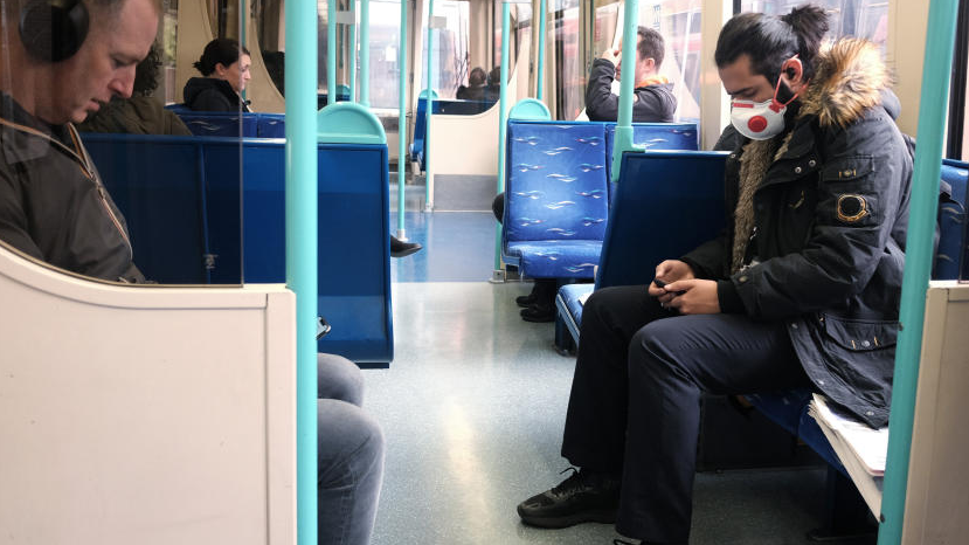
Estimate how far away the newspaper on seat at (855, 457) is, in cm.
179.4
